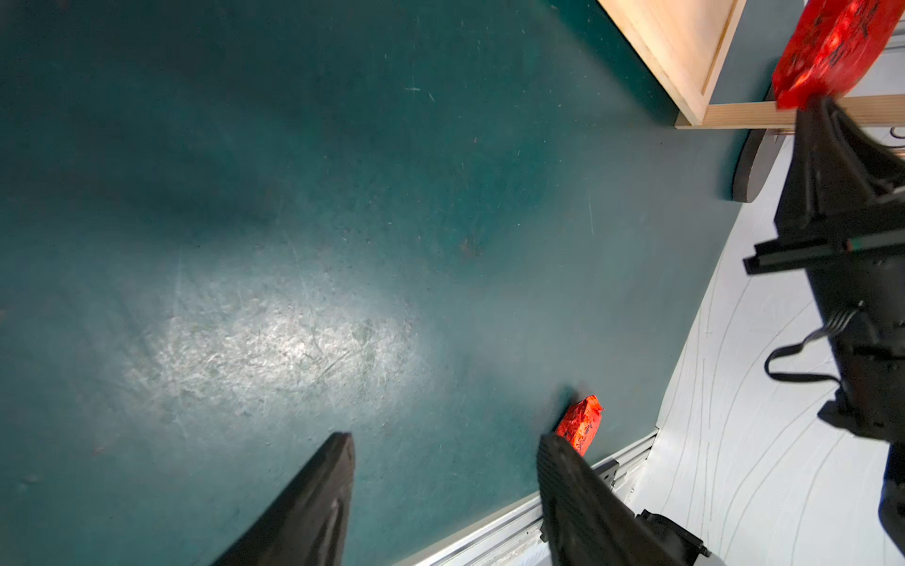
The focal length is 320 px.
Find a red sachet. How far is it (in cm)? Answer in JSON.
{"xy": [580, 423], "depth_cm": 35.6}
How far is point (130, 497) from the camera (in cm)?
13.8
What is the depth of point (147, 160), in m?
0.112
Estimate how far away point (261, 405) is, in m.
0.161
